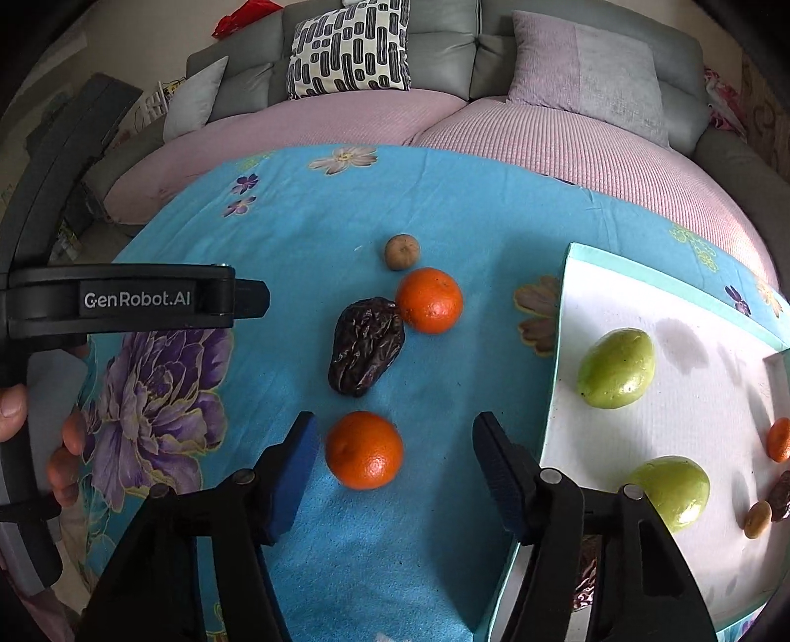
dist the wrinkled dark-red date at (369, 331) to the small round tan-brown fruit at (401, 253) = 76 mm.
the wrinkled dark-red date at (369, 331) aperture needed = 35 mm.
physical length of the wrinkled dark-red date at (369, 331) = 52 mm.
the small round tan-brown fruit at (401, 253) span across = 24 mm.
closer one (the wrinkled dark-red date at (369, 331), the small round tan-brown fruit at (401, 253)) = The wrinkled dark-red date.
